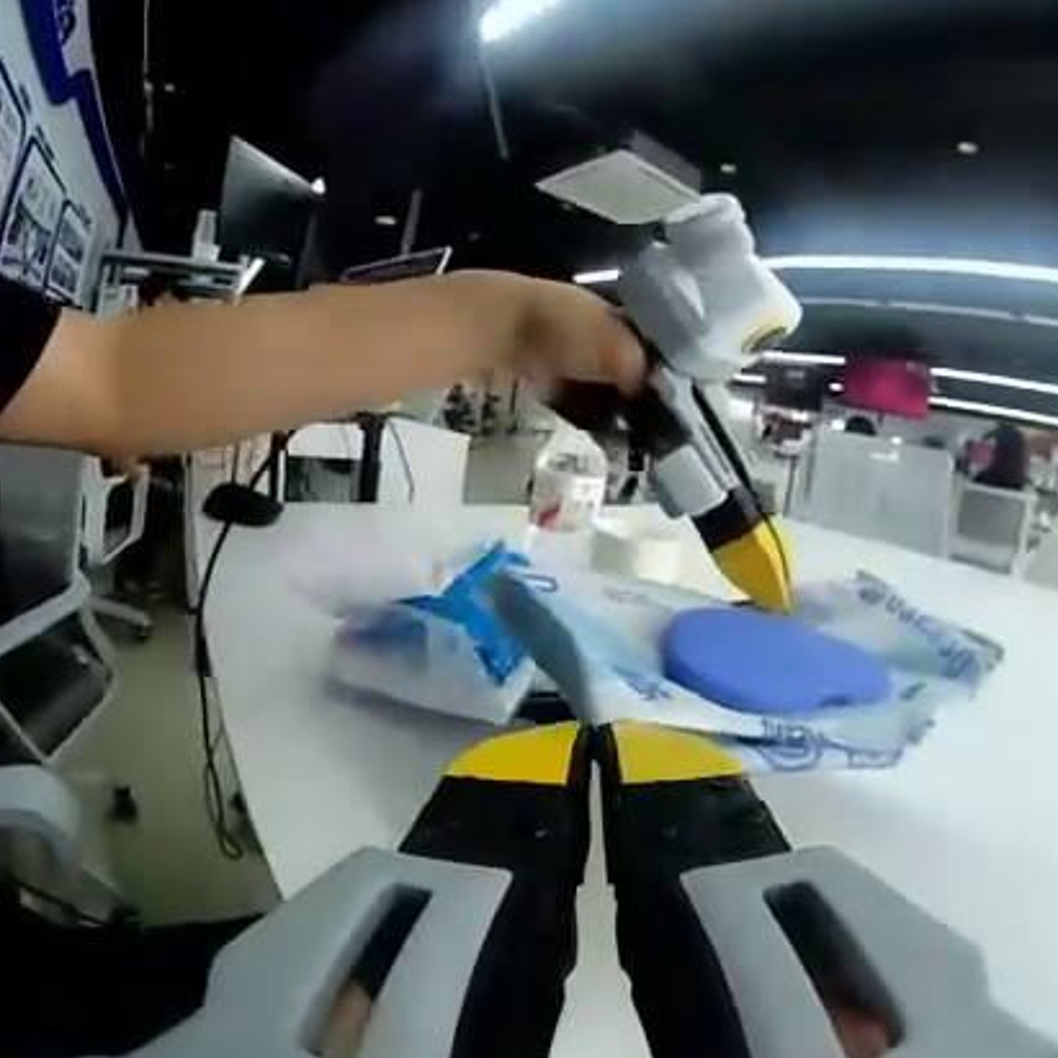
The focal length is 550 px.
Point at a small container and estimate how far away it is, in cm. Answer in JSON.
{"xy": [575, 485], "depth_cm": 45.3}
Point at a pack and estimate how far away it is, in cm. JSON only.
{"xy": [783, 665], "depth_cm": 19.5}
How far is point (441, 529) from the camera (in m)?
0.668
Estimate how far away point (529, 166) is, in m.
3.508
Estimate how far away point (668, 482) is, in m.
0.246
